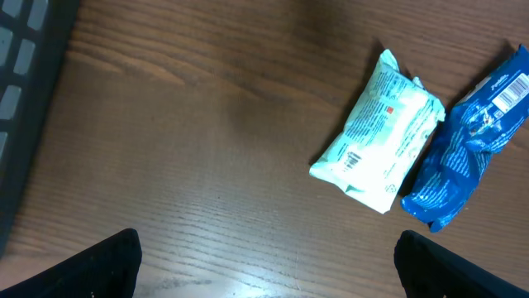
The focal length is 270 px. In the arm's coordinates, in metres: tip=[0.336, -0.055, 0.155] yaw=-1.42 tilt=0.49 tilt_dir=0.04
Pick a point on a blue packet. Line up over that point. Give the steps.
Blue packet: pixel (489, 114)
Going straight down, the gripper lands at: (254, 189)
Error right in the picture ≈ 0.213 m
Error up in the picture ≈ 0.074 m
Picture right, in the arm's axes = (cos(yaw), sin(yaw)) = (cos(-1.42), sin(-1.42)) = (0.150, -0.989)
Picture up, in the arm's axes = (-sin(yaw), cos(yaw)) = (0.989, 0.150)
Move = error right × picture right + error up × picture up = 0.213 × (0.150, -0.989) + 0.074 × (0.989, 0.150) = (0.105, -0.200) m
Goal = tip + move = (0.336, -0.055) + (0.105, -0.200) = (0.441, -0.255) m
Length of the move = √(0.105² + (-0.200)²) = 0.226 m
Already lined up (within 0.02 m)? 0.226 ≥ 0.02, so no
